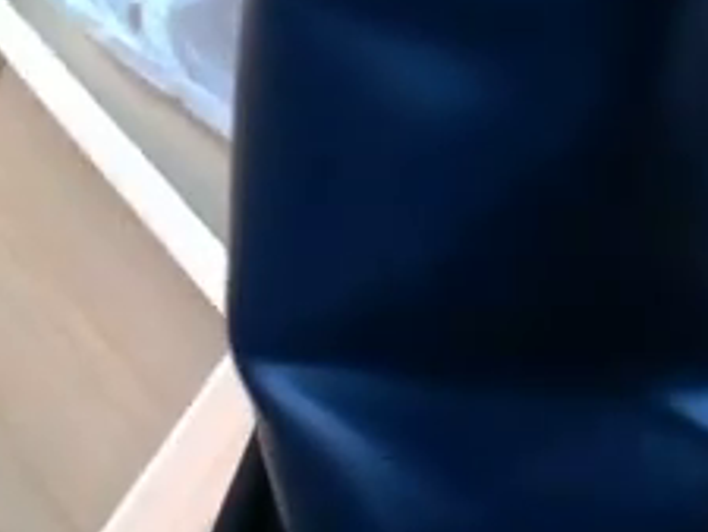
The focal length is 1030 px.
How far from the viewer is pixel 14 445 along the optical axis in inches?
45.42

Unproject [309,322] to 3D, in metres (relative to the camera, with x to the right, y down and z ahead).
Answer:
(-0.002, 0.003, 0.056)

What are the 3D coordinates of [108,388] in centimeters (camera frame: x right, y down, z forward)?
(-25.0, 12.7, 106.7)

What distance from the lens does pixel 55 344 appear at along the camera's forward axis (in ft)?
3.674

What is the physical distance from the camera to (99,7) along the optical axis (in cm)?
43.0

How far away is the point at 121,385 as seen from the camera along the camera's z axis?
3.470 feet

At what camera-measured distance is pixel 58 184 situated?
3.697 feet

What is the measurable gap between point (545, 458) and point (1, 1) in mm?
411

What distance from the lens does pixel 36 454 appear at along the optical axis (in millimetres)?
1131

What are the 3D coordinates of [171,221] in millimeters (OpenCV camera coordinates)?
(-63, -15, 366)

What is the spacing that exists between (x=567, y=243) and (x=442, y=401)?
0.011 metres

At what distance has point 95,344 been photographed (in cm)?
108.3

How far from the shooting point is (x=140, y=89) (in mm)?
420

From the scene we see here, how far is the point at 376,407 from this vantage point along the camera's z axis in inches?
2.22
